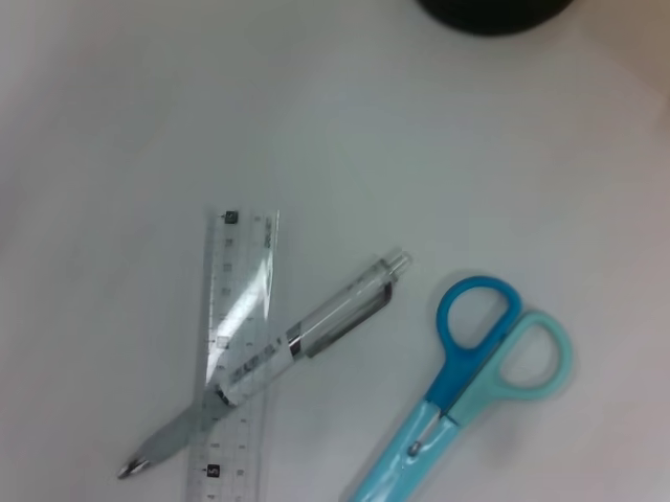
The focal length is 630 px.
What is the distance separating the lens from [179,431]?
0.852 ft

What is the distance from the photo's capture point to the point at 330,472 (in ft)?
0.816

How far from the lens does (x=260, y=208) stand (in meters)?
0.272

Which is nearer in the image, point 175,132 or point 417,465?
point 417,465

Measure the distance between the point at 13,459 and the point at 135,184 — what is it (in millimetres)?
128

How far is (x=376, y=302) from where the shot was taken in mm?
256

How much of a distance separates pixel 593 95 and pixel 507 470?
0.151 meters

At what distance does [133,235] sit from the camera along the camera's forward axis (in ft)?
0.915

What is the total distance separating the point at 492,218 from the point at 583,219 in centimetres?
3.4

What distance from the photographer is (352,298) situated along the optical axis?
0.255m

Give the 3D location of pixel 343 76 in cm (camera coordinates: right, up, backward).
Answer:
(0.1, 7.7, -27.6)

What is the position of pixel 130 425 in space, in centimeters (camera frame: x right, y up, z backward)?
(-8.8, -7.2, -26.4)

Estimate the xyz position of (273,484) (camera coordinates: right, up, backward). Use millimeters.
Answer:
(-27, -92, -251)

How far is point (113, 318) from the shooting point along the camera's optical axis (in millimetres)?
274

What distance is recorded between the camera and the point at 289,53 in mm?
282

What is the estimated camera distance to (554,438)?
0.780 feet

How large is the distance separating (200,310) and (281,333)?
3.6 centimetres

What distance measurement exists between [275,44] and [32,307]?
15.8 cm

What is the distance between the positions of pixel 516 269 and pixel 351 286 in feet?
0.216

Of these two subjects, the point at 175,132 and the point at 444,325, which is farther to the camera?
the point at 175,132

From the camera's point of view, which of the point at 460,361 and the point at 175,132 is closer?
the point at 460,361
